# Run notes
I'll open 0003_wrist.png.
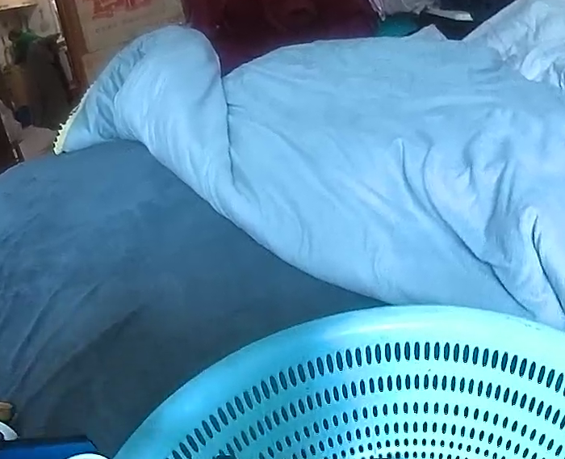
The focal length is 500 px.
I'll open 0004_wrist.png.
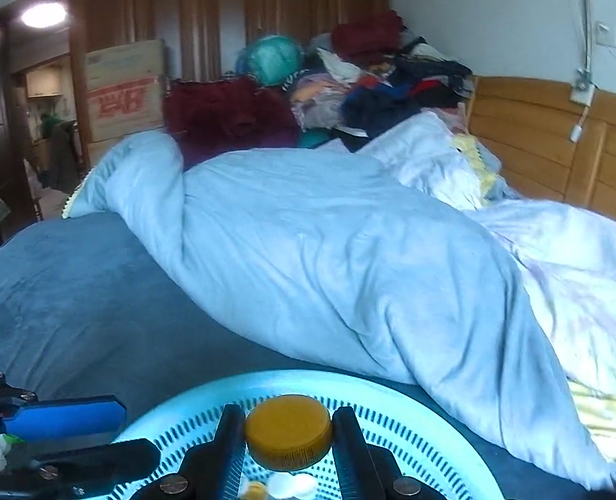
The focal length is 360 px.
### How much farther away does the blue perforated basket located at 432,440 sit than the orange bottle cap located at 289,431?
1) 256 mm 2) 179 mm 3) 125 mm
2

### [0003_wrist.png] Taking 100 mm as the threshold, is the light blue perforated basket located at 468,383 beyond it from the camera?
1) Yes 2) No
1

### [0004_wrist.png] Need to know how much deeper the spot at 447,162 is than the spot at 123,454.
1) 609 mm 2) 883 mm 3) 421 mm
2

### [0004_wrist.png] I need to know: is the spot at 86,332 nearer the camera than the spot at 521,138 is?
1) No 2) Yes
2

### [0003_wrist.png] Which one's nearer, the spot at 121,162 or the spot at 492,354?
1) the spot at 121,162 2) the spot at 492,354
2

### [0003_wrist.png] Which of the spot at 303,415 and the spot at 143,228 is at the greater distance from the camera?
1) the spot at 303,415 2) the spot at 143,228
2

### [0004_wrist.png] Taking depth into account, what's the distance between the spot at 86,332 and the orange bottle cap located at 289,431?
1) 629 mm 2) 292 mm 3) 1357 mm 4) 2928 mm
1

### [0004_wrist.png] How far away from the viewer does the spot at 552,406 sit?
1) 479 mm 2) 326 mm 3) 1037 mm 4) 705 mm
2

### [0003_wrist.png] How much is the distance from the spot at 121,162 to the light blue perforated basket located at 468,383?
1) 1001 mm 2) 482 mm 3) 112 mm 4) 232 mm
1

